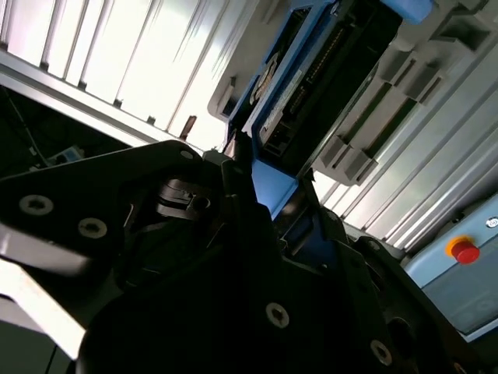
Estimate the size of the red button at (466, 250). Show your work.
Physical span ~ 2.7 cm
Edges: (457, 260), (472, 245)
Apparent span = sqrt((472 - 457)**2 + (260 - 245)**2) = 21 px
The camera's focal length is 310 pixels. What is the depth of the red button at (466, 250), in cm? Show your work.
Distance = focal length * physical span / apparent span = 310 * 2.7 / 21 = 39.9 cm
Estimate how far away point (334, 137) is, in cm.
35.5
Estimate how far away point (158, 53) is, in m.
0.317
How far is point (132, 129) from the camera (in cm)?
35.7
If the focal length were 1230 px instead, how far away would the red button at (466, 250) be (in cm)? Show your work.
Distance = focal length * physical span / apparent span = 1230 * 2.7 / 21 = 158.1 cm
